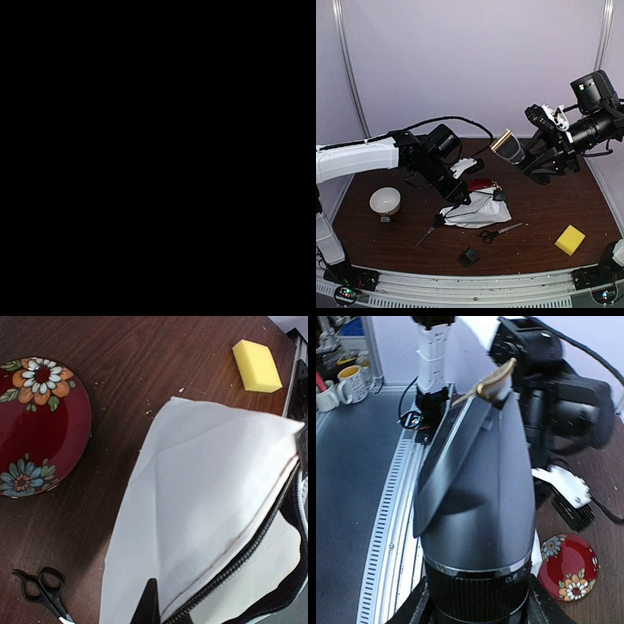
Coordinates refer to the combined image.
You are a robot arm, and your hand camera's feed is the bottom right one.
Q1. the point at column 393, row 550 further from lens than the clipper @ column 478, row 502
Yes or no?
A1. Yes.

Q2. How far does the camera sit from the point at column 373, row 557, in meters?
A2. Depth: 0.425 m.

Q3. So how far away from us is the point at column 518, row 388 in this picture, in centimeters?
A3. Around 23.2 cm.

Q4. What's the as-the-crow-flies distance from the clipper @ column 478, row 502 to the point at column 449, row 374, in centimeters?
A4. Roughly 80.3 cm in a straight line.

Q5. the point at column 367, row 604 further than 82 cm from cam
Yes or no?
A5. No.

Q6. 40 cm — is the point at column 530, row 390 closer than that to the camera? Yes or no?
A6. Yes.

